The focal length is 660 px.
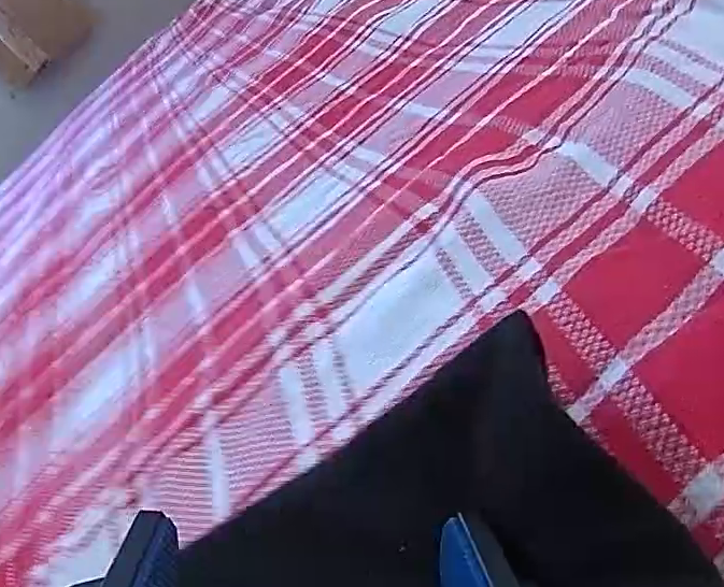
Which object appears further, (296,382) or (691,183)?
(296,382)

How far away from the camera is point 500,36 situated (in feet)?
1.192

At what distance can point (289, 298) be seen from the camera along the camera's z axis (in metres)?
0.277

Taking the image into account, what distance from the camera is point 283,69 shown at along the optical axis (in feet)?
1.895

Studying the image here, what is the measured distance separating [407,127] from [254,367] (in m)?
0.169

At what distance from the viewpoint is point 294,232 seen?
0.348 metres

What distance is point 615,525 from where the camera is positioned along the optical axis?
0.366 feet

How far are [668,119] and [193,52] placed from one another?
852 mm

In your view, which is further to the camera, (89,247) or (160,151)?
(160,151)

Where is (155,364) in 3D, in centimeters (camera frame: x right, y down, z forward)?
(-11.2, 3.8, 34.5)

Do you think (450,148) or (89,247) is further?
(89,247)

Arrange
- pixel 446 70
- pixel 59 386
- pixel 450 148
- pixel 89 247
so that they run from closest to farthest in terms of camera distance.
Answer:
pixel 450 148 < pixel 446 70 < pixel 59 386 < pixel 89 247

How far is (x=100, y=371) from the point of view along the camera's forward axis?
39.2cm

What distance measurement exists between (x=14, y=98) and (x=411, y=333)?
228.9cm

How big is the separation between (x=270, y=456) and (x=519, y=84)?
0.201m

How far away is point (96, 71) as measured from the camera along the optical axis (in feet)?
6.772

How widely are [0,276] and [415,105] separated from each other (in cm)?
60.4

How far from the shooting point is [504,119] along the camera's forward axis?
10.78 inches

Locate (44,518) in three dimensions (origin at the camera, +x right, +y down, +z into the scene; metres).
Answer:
(-0.167, 0.118, 0.306)

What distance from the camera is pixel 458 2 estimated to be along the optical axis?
1.481 ft

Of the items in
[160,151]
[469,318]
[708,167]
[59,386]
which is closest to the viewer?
[708,167]

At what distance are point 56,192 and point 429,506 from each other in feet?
2.876

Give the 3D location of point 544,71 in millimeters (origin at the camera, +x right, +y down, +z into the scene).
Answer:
(84, -102, 284)
